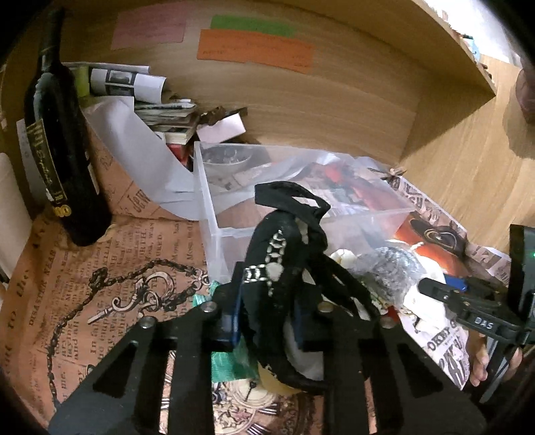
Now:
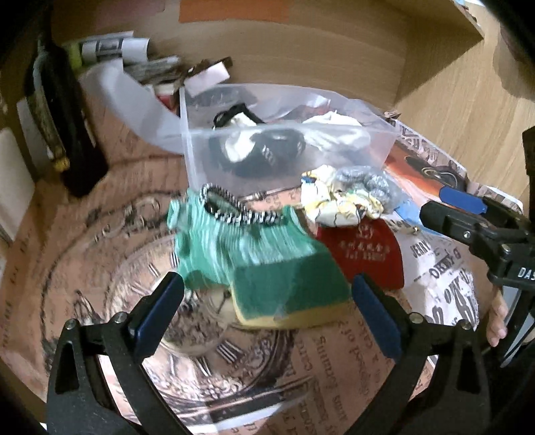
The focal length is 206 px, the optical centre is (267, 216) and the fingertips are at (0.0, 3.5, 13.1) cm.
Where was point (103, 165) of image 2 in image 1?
[106, 216]
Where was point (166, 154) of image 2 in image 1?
[177, 219]
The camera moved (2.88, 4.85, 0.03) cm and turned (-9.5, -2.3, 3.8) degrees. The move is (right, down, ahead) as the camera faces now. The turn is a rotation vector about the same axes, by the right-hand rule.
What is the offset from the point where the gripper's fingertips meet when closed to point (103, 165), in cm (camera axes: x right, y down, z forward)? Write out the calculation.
Match in image 1: (106, 216)
Lens distortion: too large to triangulate
Depth ≈ 21.2 cm
Right of the camera ≈ -22.9 cm
Down from the camera ≈ -7.2 cm
Offset = (right, down, depth) − fingertips = (-22.9, -7.2, 21.2) − (0.0, 3.5, 13.1) = (-22.9, -10.7, 8.1) cm
If I closed now, would that point be between the fingertips? no
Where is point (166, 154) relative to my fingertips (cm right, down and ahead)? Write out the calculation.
Match in image 1: (177, 219)
Lens distortion: too large to triangulate
Depth ≈ 22.3 cm
Right of the camera ≈ -12.5 cm
Down from the camera ≈ -7.6 cm
Offset = (right, down, depth) − fingertips = (-12.5, -7.6, 22.3) − (0.0, 3.5, 13.1) = (-12.5, -11.1, 9.2) cm
If I closed now, would that point be between the fingertips? no
